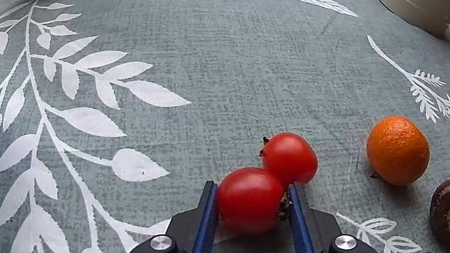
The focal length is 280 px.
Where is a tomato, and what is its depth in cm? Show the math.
Position in the image: (250, 195)
Edge pixels: (242, 233), (255, 167)
Apparent size = √((255 − 242)² + (233 − 167)²) = 67 px
Actual size ≈ 2.8 cm
Distance = focal length × actual size / apparent size = 280 × 2.8 / 67 = 11.7 cm
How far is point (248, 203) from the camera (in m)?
0.108
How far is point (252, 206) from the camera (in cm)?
10.7
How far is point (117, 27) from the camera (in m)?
0.200
